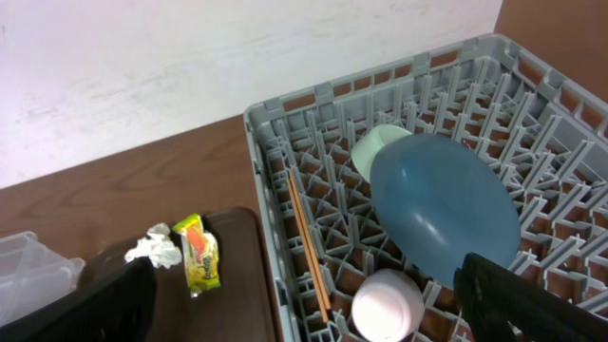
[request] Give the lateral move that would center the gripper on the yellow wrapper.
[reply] Left: 16.2 centimeters.
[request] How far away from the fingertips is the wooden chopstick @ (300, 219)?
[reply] ~37.5 centimeters.
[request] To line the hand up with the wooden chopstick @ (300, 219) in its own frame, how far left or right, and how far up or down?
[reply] Left: 0.3 centimeters; down: 19.3 centimeters.
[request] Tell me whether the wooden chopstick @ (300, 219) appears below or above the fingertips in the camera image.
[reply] Above.
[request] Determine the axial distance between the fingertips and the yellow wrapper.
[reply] ~32.2 centimeters.
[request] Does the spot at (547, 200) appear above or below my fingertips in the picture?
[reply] Above.
